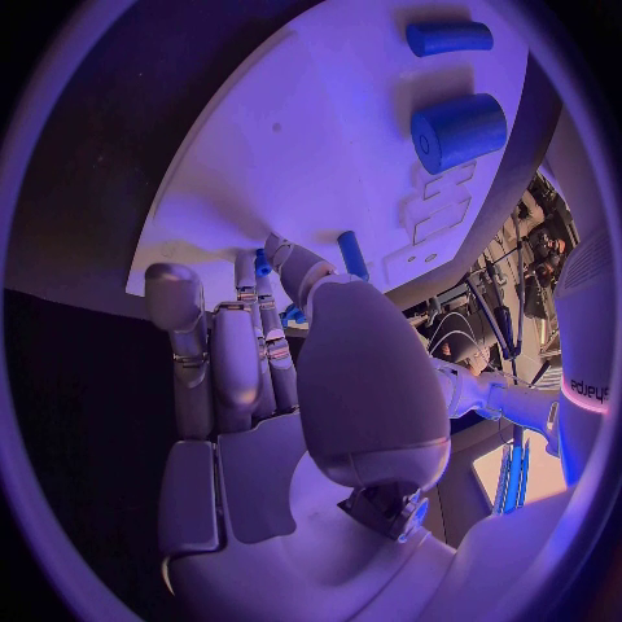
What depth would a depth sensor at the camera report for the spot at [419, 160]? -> 9.7 centimeters.
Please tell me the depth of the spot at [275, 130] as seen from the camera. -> 7.2 centimeters.
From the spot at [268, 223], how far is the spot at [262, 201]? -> 1.9 centimeters.
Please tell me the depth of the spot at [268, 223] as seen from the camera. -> 12.7 centimeters.
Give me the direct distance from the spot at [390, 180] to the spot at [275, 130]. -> 9.4 centimeters.
